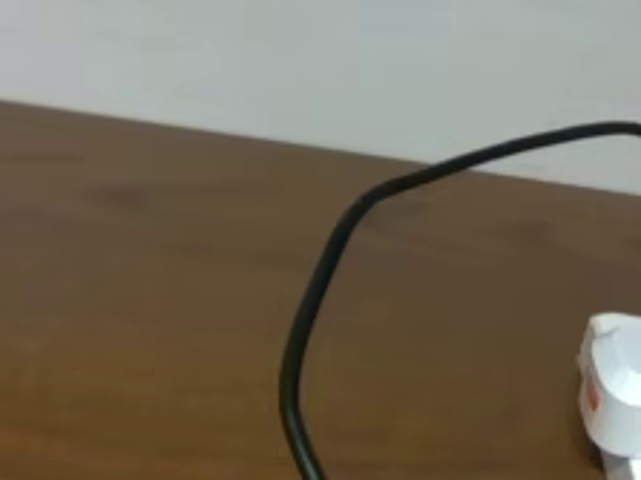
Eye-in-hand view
The spot at (602,398) appears at a camera distance of three hundred twenty-nine millimetres.
The spot at (303,222) and the spot at (30,400) are one hundred ninety-two millimetres apart.
The spot at (622,150) and the spot at (602,398) are three hundred seventeen millimetres apart.
